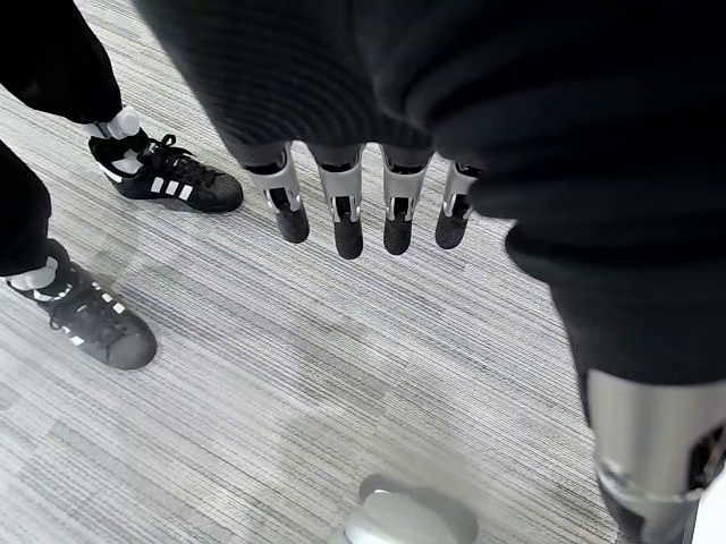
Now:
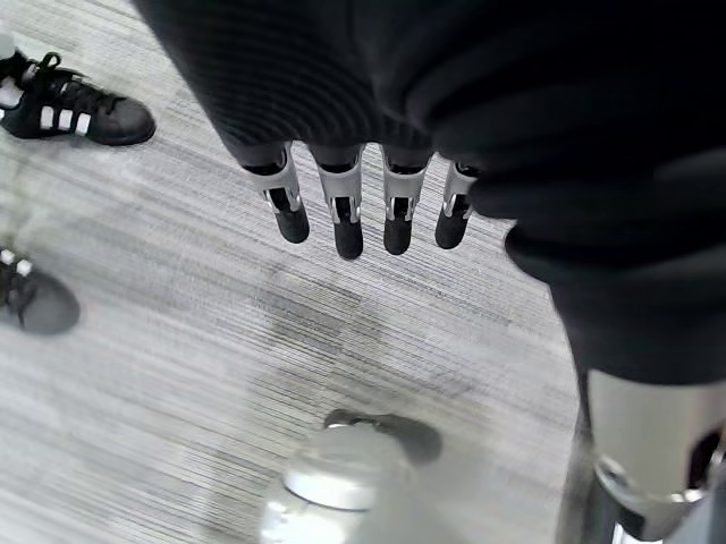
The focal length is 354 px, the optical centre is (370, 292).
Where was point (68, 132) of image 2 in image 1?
[171, 197]
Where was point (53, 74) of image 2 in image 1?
[168, 151]
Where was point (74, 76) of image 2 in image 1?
[184, 154]
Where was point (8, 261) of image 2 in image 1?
[107, 303]
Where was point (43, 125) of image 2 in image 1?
[152, 191]
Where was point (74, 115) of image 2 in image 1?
[179, 185]
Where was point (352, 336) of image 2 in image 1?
[395, 400]
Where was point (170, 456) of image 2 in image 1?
[213, 499]
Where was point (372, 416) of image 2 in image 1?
[410, 487]
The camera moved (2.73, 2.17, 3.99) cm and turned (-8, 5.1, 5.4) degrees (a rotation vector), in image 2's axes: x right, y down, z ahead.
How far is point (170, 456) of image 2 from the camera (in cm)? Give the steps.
Match in image 1: (213, 499)
Lens distortion: small
Corrected for the turn = (213, 499) rotated by (8, -5.1, -5.4) degrees = (204, 459)
Shift in x = 204 - 170 = 34 px
Pixels from centre = 204 - 370 = -166 px
Depth = (focal length * move right - pixels from centre * move ahead) / shift = (354 * 2.73 - (-166) * 3.99) / 34 = (966.42 - (-662.34)) / 34 = 1628.76 / 34 = 47.9 cm
